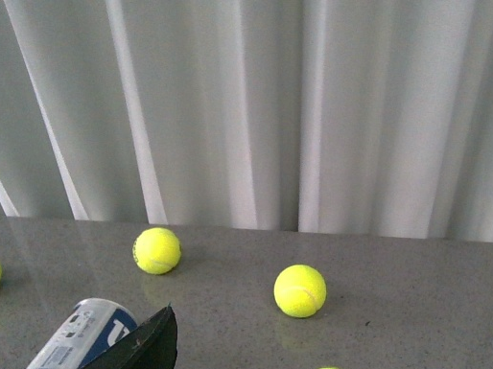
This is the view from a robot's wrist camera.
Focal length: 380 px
the can at 82,328 horizontal offset from tool tip - left 7.5 inches
the can at 82,328 vertical misalignment, end effector frame - down 6.2 inches
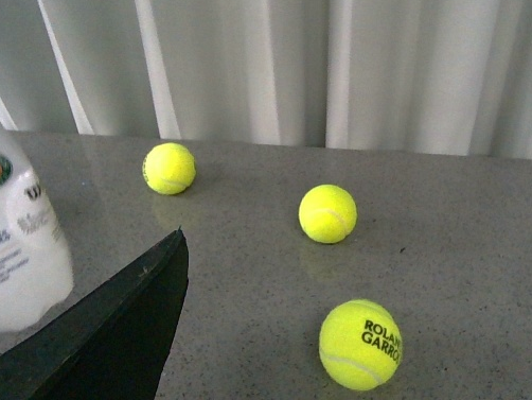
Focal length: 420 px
the yellow ball at 360,341 horizontal offset from tool tip - right 0.8 inches
the yellow ball at 360,341 vertical misalignment, end effector frame - down 8.6 inches
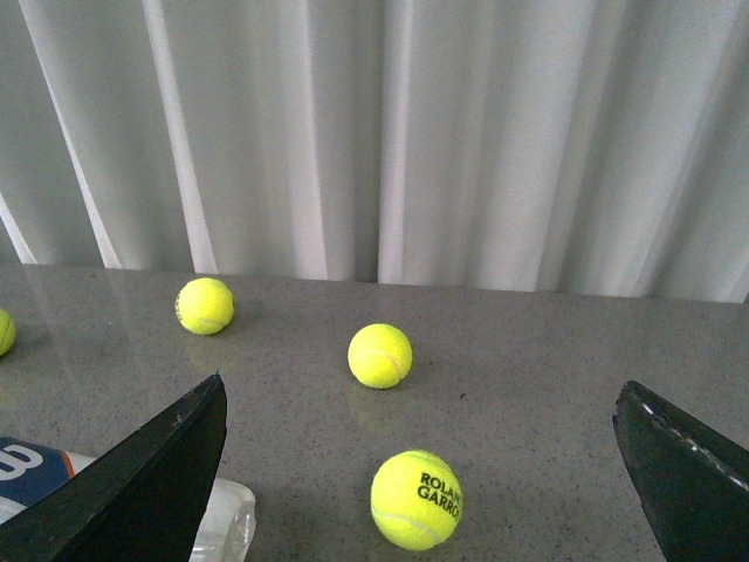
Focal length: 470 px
the yellow ball at 417,497 horizontal offset from tool tip - right 0.8 inches
the yellow ball at 417,497 vertical misalignment, end effector frame - down 8.6 inches
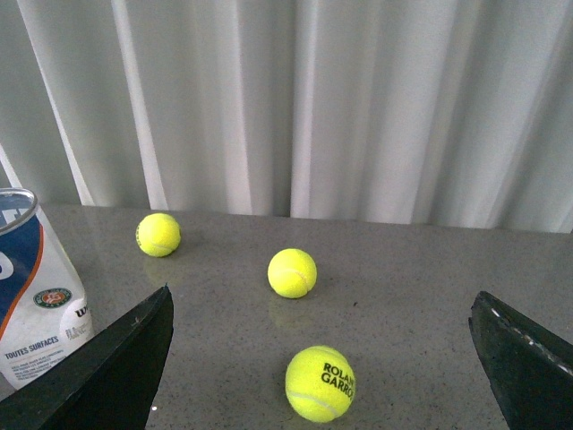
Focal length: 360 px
the round emblem at 55,297 horizontal offset from tool tip - left 7.9 inches
the yellow ball at 319,381 vertical misalignment, end effector frame - down 8.7 inches
